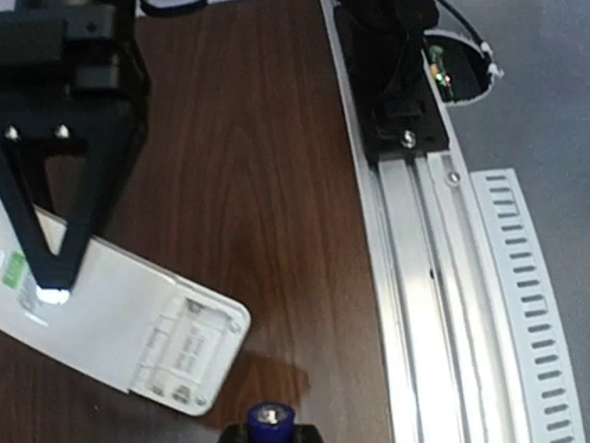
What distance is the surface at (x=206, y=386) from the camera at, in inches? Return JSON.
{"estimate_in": 7.3}
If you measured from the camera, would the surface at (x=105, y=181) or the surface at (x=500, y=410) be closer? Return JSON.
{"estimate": "surface at (x=105, y=181)"}
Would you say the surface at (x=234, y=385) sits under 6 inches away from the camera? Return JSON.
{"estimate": false}
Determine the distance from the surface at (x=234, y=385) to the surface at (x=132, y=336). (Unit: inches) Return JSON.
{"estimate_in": 5.1}
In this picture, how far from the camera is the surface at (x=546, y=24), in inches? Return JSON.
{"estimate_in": 16.9}
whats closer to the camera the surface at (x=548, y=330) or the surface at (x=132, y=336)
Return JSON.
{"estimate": "surface at (x=132, y=336)"}
